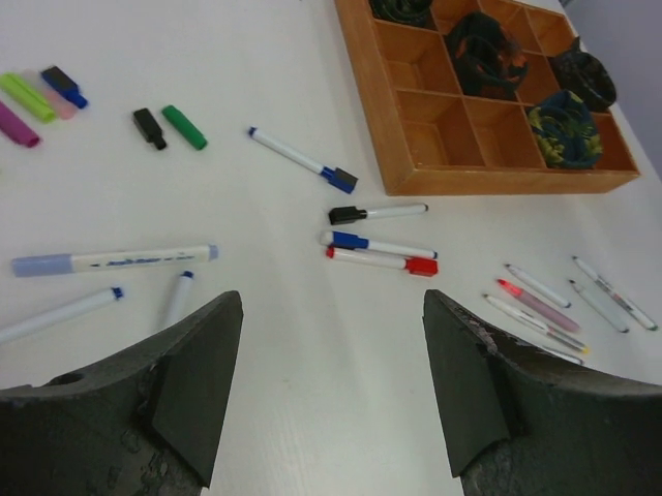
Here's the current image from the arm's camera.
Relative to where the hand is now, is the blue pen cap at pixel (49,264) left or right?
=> Left, as far as I can tell.
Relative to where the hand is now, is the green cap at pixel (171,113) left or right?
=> Left, as far as I can tell.
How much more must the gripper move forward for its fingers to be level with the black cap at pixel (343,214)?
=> Looks like 16.1 cm.
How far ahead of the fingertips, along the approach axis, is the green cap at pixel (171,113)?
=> 20.5 cm along the approach axis.
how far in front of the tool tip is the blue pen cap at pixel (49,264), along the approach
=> Looks like 7.2 cm.
